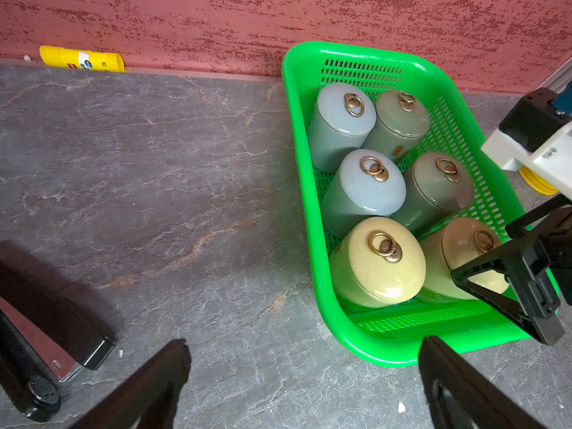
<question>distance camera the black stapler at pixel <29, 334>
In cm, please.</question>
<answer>roughly 20.2 centimeters</answer>
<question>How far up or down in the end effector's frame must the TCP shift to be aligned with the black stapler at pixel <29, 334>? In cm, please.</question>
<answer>down: 8.9 centimeters</answer>
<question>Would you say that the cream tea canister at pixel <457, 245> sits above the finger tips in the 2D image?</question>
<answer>yes</answer>
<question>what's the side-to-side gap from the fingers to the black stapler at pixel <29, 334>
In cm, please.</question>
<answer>left: 23.1 centimeters</answer>
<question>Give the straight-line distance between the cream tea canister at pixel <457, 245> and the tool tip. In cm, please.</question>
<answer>roughly 22.1 centimeters</answer>
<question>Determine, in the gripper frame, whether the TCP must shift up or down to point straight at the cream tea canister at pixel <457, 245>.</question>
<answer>down</answer>
